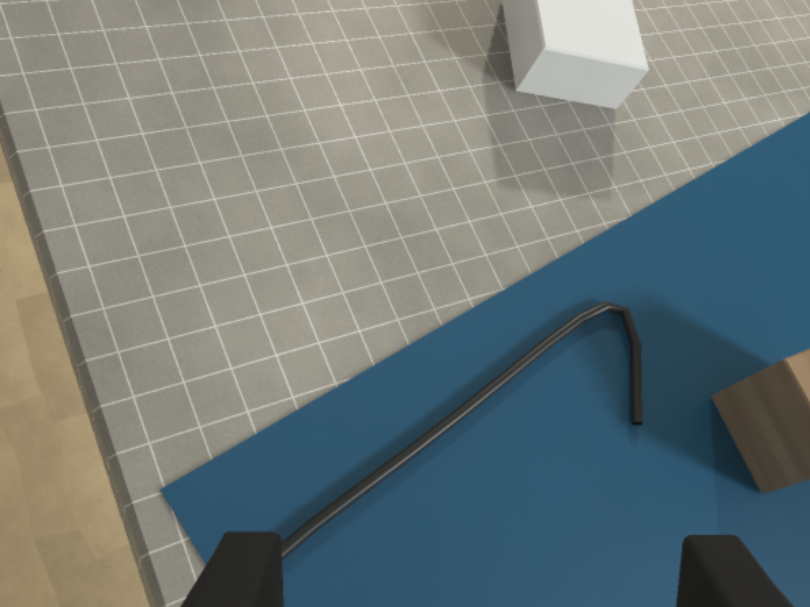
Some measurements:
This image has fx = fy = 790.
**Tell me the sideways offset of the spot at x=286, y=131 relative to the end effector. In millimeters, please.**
55 mm left

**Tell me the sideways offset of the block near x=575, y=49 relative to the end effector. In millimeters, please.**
45 mm right

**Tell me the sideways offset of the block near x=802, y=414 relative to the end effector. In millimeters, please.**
106 mm right

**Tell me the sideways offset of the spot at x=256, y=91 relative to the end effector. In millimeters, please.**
65 mm left

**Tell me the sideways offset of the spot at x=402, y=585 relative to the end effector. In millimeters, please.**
16 mm left

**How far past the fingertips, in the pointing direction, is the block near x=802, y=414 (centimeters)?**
10.9 cm

